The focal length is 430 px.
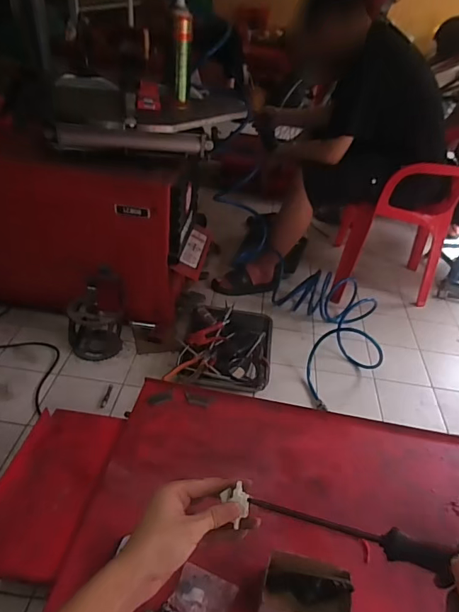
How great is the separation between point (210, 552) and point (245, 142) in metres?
2.095

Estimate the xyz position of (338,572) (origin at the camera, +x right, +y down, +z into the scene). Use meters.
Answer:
(0.180, 0.440, 0.672)

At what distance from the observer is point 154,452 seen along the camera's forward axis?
0.894 m

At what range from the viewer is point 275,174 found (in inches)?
65.37

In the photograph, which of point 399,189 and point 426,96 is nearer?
point 426,96

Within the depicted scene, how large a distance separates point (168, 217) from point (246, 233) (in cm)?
96.6

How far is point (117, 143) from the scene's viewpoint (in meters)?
1.189

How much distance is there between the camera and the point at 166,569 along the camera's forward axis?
0.363m

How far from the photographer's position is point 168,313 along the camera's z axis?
4.777 feet

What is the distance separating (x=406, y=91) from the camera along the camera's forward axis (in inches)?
54.88

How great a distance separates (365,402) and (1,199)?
1323 millimetres

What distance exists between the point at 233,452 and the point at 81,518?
328 mm

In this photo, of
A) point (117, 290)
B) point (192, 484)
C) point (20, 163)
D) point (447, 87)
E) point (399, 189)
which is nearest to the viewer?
point (192, 484)

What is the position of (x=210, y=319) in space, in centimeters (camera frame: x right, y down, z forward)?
(-6.5, 5.1, 151.6)

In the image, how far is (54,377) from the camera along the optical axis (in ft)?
4.219

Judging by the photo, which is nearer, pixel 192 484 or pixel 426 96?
pixel 192 484

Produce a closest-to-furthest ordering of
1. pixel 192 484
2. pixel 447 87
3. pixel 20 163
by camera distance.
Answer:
pixel 192 484 → pixel 20 163 → pixel 447 87

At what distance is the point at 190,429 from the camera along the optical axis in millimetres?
960

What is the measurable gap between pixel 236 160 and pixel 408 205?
113.0 centimetres

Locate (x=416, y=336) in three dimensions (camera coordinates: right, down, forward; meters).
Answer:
(0.709, 0.122, 1.635)

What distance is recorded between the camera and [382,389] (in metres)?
1.388

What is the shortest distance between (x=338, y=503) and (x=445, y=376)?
2.741 feet

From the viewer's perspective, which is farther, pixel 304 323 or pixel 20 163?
pixel 304 323
